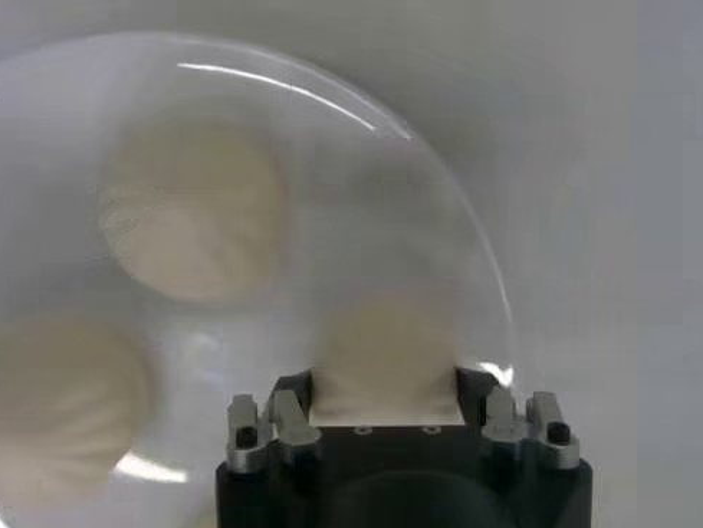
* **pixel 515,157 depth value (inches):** 10.2
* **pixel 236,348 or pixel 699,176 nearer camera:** pixel 236,348
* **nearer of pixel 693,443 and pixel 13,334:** pixel 13,334
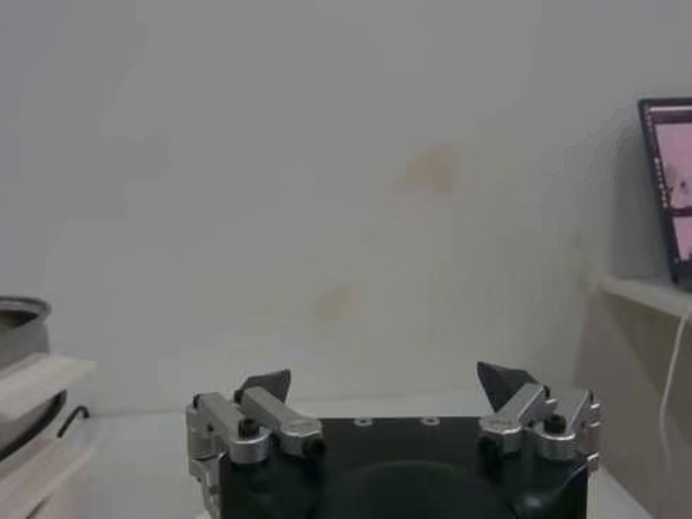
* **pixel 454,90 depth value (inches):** 24.6
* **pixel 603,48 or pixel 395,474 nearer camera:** pixel 395,474
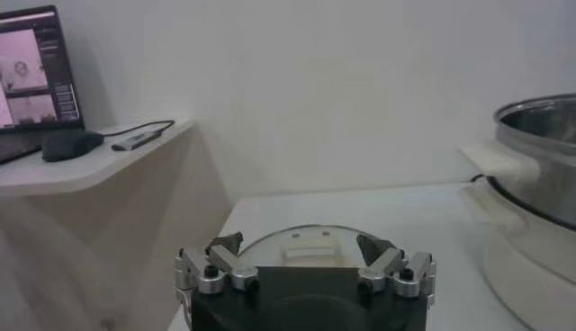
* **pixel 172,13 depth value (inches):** 23.6
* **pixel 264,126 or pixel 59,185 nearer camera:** pixel 59,185
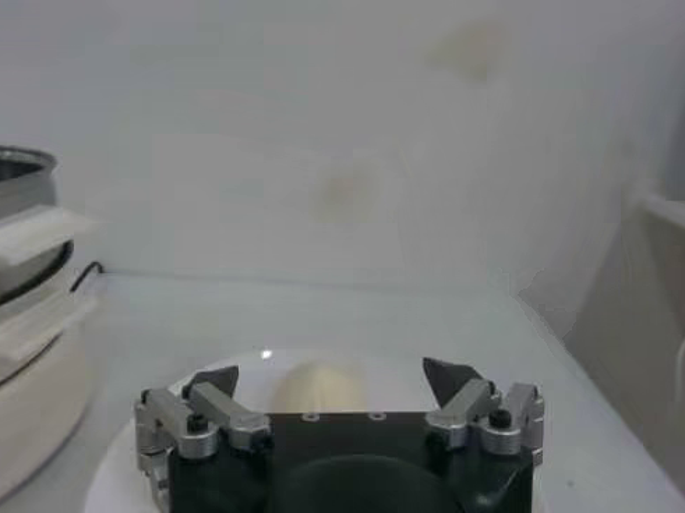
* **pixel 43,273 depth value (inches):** 12.4
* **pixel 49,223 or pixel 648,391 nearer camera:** pixel 49,223
